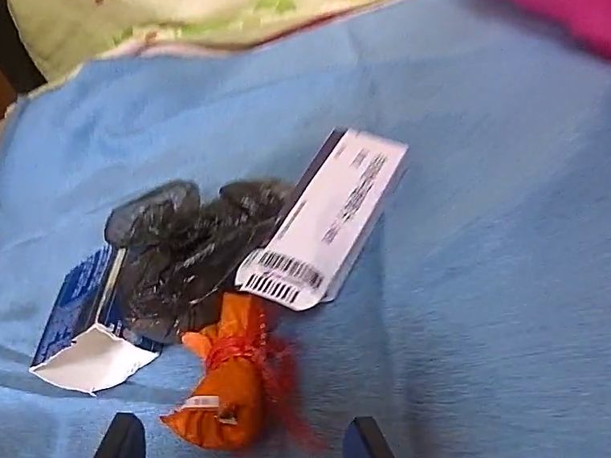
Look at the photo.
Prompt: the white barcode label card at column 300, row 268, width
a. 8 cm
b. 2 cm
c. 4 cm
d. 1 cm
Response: c

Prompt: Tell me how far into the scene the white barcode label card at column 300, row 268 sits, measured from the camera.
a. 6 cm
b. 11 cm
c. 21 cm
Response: c

